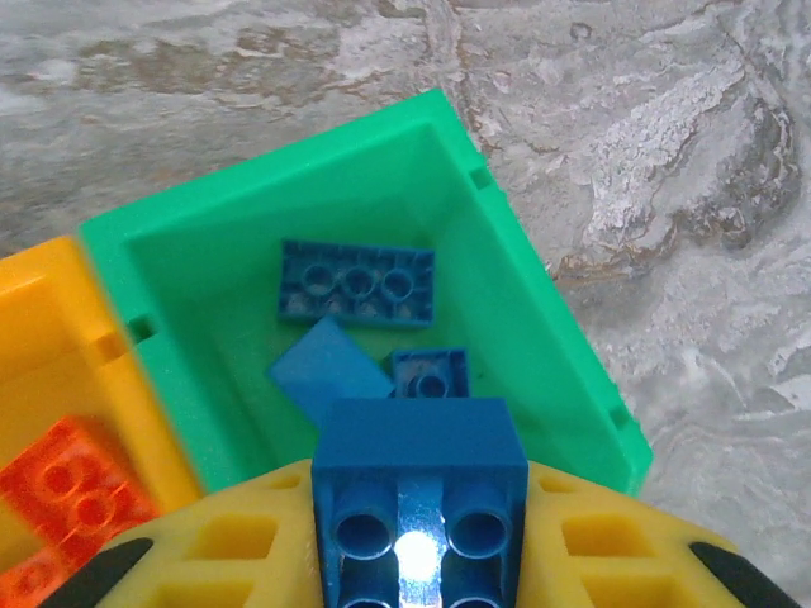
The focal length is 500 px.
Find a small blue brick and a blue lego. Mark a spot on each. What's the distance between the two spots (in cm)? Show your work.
Small blue brick: pixel (325, 367), depth ≈ 18.4 cm
Blue lego: pixel (421, 481), depth ≈ 7.1 cm
Gap in the image plane ≈ 3.3 cm
Depth gap = 18.4 - 7.1 = 11.3 cm
Straight-line distance = √(gap in the image plane² + depth gap²) = √(3.3² + 11.3²) = 11.8 cm
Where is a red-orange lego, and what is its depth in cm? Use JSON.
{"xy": [66, 484], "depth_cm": 17.2}
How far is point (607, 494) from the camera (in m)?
0.076
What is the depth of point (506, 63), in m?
0.267
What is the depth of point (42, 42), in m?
0.221
